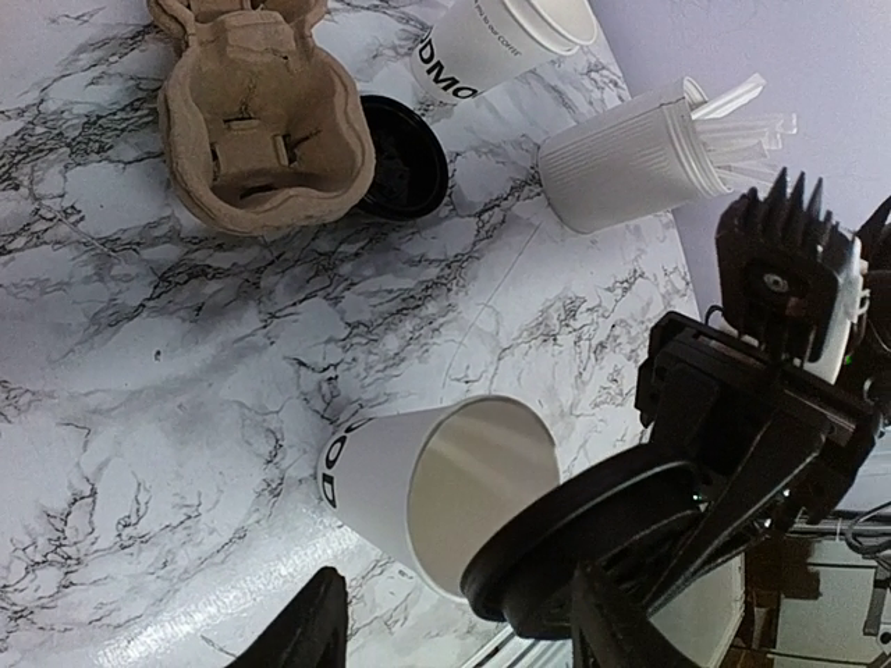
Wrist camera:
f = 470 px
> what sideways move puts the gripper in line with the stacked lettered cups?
2.9 cm right
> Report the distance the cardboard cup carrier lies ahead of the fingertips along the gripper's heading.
~19.3 cm
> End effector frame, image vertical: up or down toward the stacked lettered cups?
up
